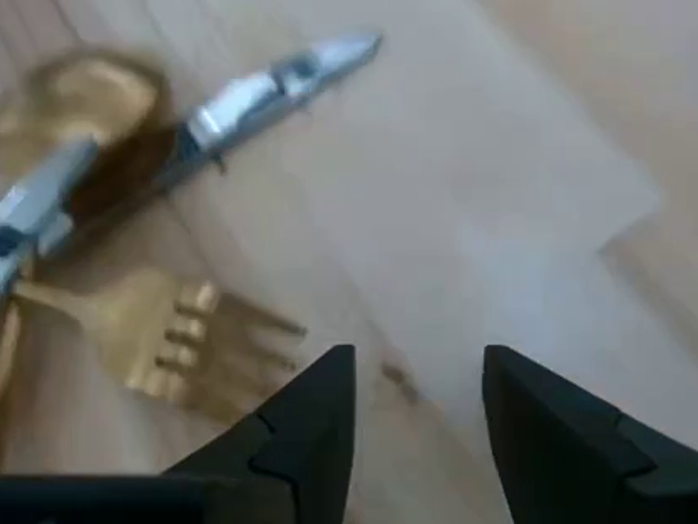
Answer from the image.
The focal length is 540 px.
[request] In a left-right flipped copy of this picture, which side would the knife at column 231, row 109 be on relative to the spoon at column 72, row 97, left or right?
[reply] left
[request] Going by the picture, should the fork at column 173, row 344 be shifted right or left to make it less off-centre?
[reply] right
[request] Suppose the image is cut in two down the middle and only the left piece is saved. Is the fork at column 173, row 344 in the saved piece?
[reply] yes
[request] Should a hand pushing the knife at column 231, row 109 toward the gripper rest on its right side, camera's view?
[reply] no
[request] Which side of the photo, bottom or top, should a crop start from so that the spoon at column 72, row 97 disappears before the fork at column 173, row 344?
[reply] top
